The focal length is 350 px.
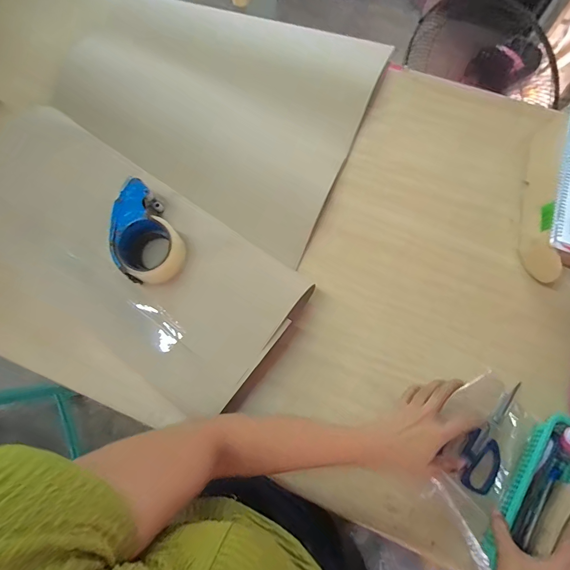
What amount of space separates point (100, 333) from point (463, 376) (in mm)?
1515

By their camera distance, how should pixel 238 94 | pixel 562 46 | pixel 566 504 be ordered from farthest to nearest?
pixel 562 46, pixel 238 94, pixel 566 504

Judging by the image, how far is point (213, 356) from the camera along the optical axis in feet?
2.45

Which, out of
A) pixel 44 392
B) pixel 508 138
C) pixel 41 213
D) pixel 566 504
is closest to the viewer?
pixel 566 504

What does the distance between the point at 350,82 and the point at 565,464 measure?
0.77 metres

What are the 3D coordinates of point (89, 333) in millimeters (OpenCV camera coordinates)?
(-866, 213, 1558)

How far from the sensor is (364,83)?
0.73 metres

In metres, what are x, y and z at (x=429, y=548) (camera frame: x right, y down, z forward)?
(0.213, 0.389, 0.518)

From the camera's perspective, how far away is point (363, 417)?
1.831ft

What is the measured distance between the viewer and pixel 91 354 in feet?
5.15

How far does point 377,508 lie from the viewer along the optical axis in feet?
1.71

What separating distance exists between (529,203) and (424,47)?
2.155 ft

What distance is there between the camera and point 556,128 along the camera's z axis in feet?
2.24

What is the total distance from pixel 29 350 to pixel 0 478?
144.5 centimetres

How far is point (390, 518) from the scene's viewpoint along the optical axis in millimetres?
527

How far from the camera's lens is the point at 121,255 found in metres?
0.56

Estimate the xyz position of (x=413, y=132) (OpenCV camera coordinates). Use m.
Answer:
(0.270, -0.319, 0.738)

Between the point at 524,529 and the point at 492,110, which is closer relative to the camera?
the point at 524,529

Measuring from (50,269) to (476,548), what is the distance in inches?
57.44

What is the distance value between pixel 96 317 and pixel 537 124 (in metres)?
1.66

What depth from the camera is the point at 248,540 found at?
249 mm

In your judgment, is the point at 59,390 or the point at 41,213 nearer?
the point at 41,213

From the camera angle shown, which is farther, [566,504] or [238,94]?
[238,94]
